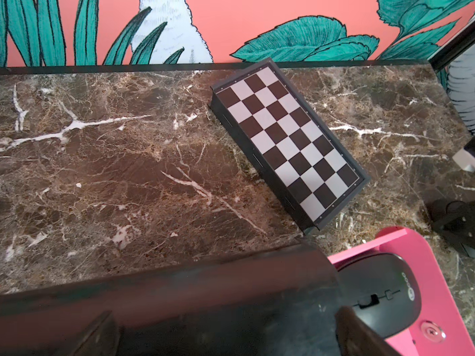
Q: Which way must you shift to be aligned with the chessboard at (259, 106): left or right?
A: Right
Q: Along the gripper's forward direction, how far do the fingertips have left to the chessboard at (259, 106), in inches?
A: 12 inches
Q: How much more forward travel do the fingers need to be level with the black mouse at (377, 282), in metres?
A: 0.06 metres
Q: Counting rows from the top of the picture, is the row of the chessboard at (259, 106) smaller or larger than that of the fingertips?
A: Smaller
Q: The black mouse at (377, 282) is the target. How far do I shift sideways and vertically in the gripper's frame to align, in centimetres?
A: Right: 12 centimetres, down: 5 centimetres
